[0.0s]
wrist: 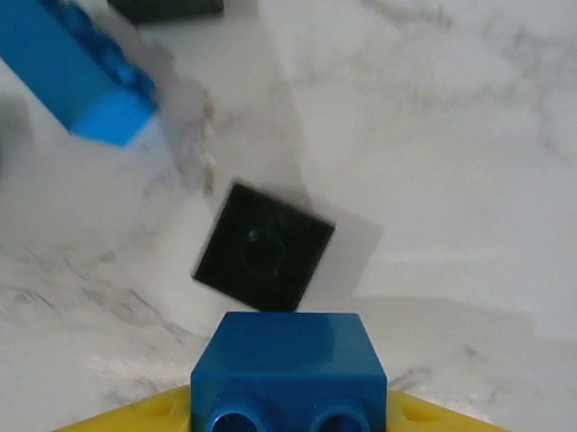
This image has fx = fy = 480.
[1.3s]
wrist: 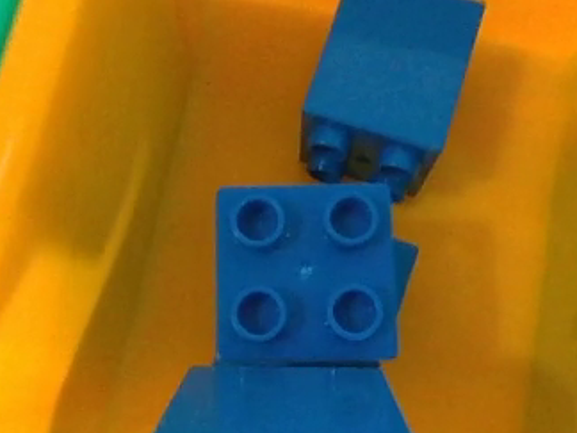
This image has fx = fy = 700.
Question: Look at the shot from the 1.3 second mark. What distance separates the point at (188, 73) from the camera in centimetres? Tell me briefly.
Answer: It's about 17.9 centimeters away.

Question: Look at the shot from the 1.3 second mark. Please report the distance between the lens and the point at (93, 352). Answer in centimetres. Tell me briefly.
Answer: 14.5 centimeters.

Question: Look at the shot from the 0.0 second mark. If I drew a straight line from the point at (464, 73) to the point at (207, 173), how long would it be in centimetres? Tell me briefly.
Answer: They're about 8.7 centimeters apart.

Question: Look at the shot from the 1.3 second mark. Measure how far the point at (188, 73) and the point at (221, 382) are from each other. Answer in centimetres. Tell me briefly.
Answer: 9.9 centimeters

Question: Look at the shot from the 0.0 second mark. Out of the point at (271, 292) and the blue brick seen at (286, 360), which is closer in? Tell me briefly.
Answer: That would be the blue brick seen at (286, 360).

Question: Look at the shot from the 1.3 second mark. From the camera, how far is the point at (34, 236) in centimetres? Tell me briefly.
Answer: Close to 11.0 centimeters.

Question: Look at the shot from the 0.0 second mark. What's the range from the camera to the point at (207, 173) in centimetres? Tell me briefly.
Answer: Its depth is about 16.0 centimeters.

